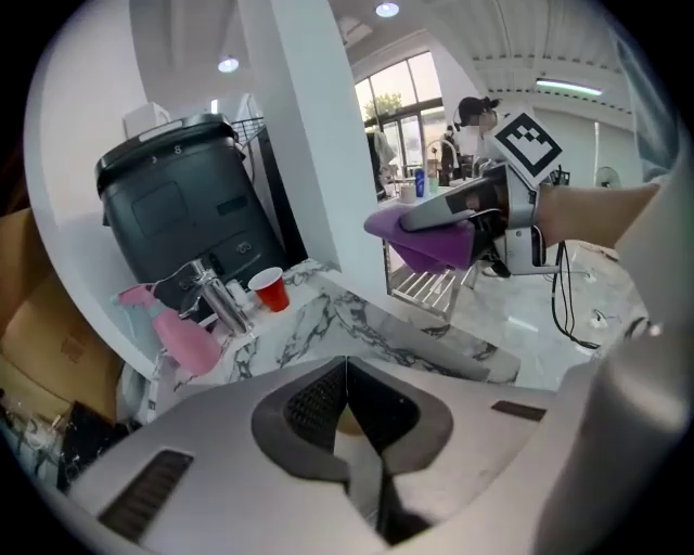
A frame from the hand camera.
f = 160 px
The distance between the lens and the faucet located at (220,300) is 24.8 centimeters.
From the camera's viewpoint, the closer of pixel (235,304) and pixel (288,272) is pixel (235,304).
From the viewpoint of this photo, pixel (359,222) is 49.5 centimeters away.
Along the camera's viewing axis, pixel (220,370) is 24.9 centimeters out.
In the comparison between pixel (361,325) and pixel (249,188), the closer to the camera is pixel (361,325).
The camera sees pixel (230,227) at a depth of 48.8 centimeters.
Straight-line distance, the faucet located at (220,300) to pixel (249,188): 51.0 centimeters.
